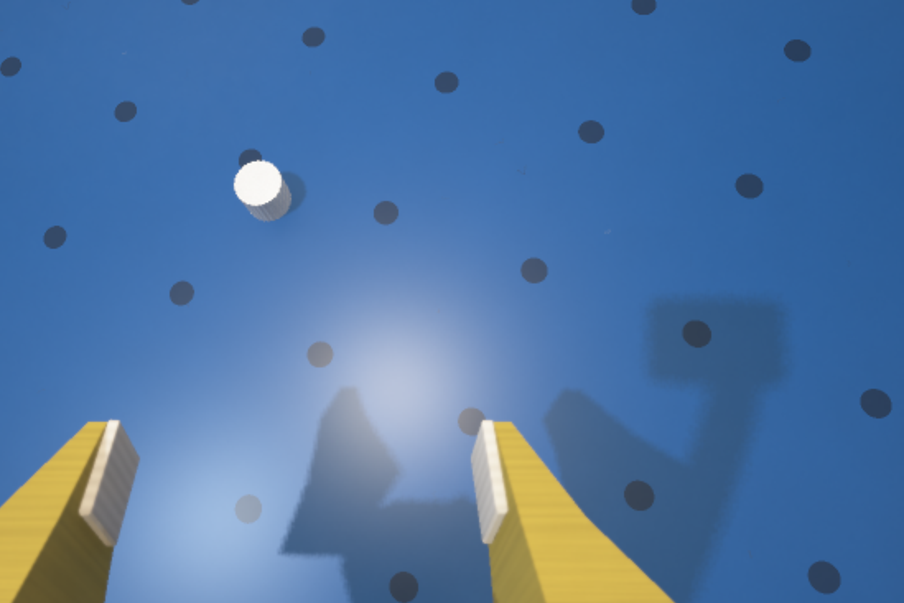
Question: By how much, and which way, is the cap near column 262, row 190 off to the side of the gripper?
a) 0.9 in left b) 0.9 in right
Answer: a)

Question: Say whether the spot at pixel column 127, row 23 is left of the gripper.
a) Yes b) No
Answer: a)

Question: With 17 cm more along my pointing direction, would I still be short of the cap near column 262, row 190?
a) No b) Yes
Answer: a)

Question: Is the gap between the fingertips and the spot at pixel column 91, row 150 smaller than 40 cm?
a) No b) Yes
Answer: b)

